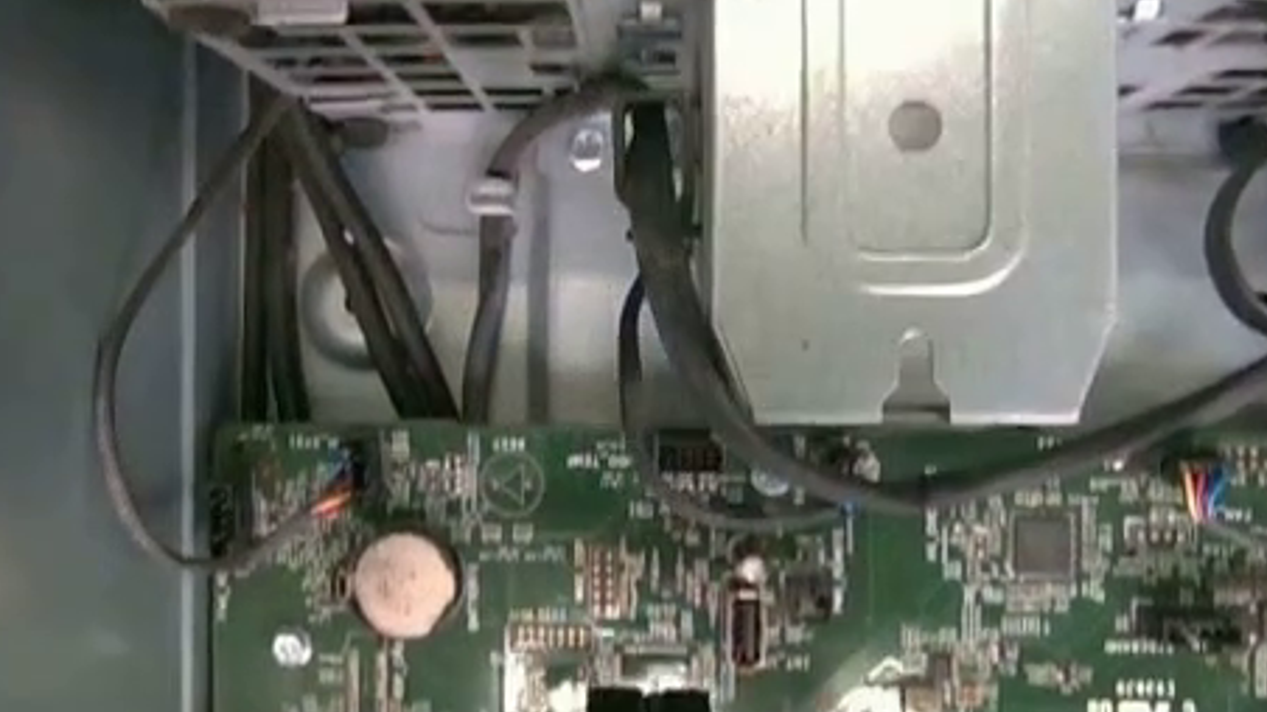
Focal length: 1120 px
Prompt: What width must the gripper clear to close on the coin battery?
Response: 2.0 centimeters

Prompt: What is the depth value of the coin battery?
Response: 21.3 centimeters

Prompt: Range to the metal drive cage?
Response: 13.3 centimeters

